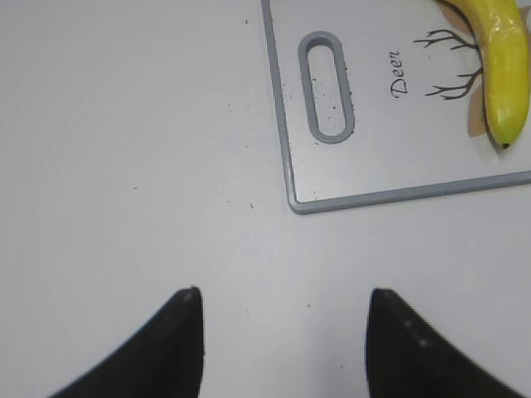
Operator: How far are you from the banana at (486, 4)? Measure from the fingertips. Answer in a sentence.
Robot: The distance separating the banana at (486, 4) from the fingertips is 39 centimetres.
